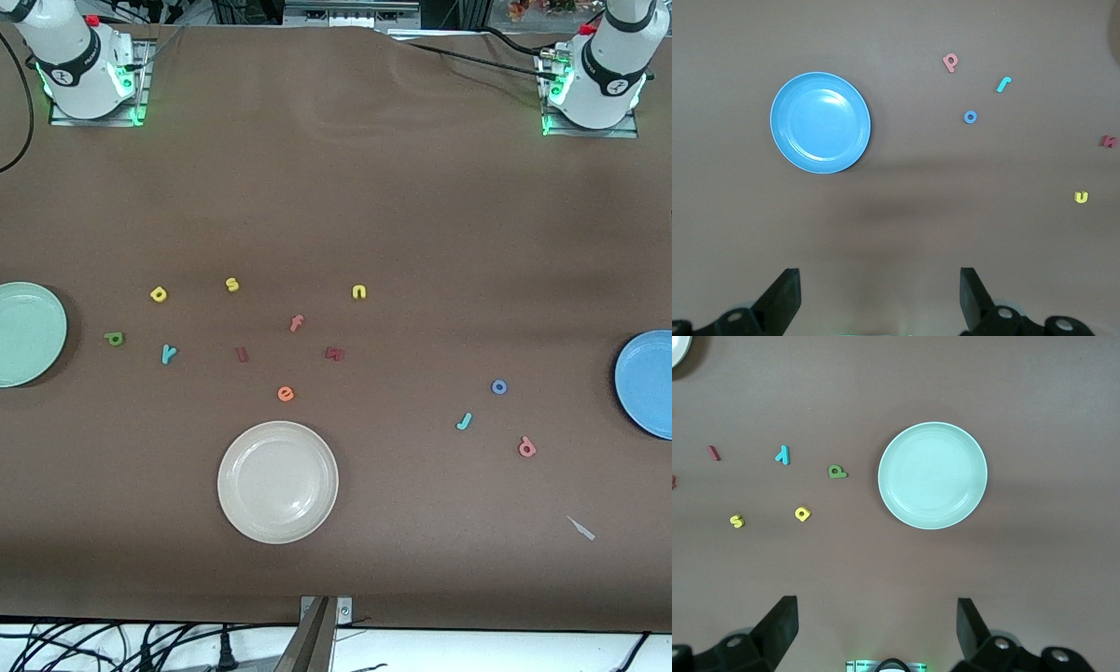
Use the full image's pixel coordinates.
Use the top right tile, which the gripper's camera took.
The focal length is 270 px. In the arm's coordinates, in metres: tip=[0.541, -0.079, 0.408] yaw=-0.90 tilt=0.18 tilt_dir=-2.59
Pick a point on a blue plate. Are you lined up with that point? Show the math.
Blue plate: at (820, 122)
Spot straight below the gripper: (897, 148)
Offset right in the image ≈ -0.153 m
Offset up in the image ≈ 0.056 m
Image right, in the arm's axes = (cos(yaw), sin(yaw)) = (cos(-0.90), sin(-0.90)) = (0.622, -0.783)
Image up, in the arm's axes = (-sin(yaw), cos(yaw)) = (0.783, 0.622)
Move = offset right × image right + offset up × image up = -0.153 × (0.622, -0.783) + 0.056 × (0.783, 0.622) = (-0.051, 0.155) m
New position = tip + move = (0.541, -0.079) + (-0.051, 0.155) = (0.490, 0.076) m
Distance to move = √((-0.051)² + 0.155²) = 0.163 m
Lined up (within 0.02 m)? 0.163 ≥ 0.02, so no
